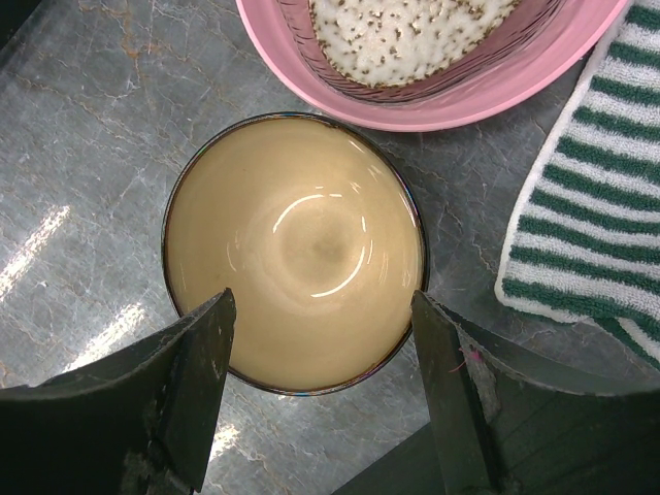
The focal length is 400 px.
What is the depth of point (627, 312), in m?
0.167
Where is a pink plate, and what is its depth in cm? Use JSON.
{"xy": [581, 21], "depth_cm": 18.3}
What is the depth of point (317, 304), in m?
0.237
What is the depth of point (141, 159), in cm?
27.2
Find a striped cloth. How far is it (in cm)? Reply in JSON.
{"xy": [581, 262], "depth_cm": 18.3}
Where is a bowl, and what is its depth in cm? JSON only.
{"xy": [292, 213], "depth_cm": 23.6}
